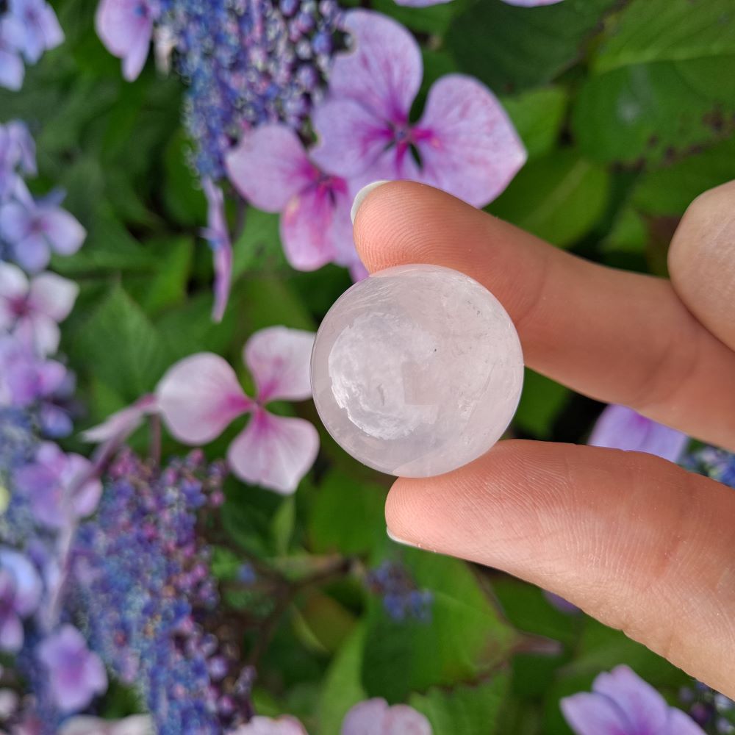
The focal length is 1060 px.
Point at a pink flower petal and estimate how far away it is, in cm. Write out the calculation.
Pixel: (468, 140)
Edges: (447, 74), (487, 202)
Apparent size = √((487 − 447)² + (202 − 74)²) = 134 px
Actual size ≈ 2.2 cm
Depth = focal length × actual size / apparent size = 1060 × 2.2 / 134 = 17.4 cm
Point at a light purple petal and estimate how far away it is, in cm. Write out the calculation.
Pixel: (219, 246)
Edges: (210, 178), (220, 320)
Apparent size = √((220 − 210)² + (320 − 178)²) = 142 px
Actual size ≈ 2.6 cm
Depth = focal length × actual size / apparent size = 1060 × 2.6 / 142 = 19.4 cm
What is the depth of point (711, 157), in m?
0.17
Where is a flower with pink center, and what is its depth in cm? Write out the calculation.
Pixel: (388, 132)
Edges: (331, 72), (511, 178)
Apparent size = √((511 − 331)² + (178 − 72)²) = 209 px
Actual size ≈ 3.4 cm
Depth = focal length × actual size / apparent size = 1060 × 3.4 / 209 = 17.2 cm
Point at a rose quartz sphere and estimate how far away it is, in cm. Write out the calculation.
Pixel: (416, 370)
Edges: (338, 442), (497, 299)
Apparent size = √((497 − 338)² + (442 − 299)²) = 214 px
Actual size ≈ 2.7 cm
Depth = focal length × actual size / apparent size = 1060 × 2.7 / 214 = 13.4 cm
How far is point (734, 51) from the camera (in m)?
0.16
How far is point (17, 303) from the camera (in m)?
0.23
